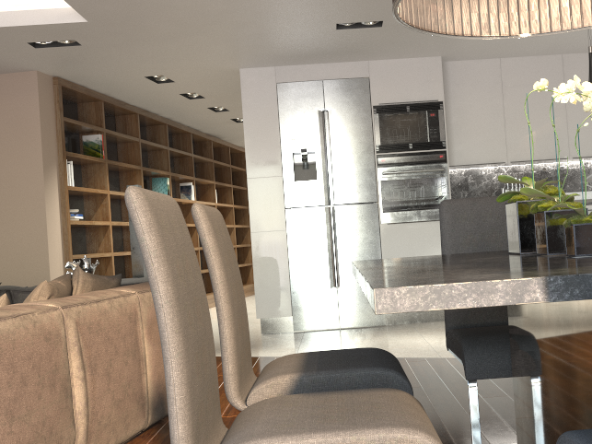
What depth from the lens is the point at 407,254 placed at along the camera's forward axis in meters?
7.55

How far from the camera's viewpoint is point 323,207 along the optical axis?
24.9ft

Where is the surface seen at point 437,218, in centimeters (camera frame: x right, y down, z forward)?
(134, -3, 755)

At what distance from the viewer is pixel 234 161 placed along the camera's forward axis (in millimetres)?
13954

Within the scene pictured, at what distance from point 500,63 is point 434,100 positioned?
2.78 ft

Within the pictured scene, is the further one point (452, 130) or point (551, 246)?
point (452, 130)

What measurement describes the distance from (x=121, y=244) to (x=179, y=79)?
7.51ft

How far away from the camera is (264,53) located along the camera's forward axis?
7.13 m

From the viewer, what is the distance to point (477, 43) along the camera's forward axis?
7155 millimetres

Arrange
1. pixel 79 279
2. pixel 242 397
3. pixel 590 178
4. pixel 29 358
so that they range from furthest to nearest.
pixel 590 178 > pixel 79 279 > pixel 29 358 > pixel 242 397

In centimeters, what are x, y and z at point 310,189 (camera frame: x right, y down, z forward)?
(14, -31, 761)

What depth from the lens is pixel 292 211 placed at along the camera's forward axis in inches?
300

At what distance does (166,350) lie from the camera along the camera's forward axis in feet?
4.90

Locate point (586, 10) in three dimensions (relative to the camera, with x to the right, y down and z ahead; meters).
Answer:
(0.80, -0.58, 2.18)

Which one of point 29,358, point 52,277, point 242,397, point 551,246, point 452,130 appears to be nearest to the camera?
point 551,246

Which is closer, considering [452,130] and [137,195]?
[137,195]

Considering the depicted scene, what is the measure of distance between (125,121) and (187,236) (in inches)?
312

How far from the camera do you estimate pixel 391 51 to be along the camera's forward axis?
727cm

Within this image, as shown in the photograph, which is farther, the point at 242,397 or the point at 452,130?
the point at 452,130

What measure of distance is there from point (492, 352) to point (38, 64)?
5.64 m

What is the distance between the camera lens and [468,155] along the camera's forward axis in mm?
7802

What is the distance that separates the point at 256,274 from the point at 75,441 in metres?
4.53

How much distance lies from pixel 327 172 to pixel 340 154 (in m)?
0.22
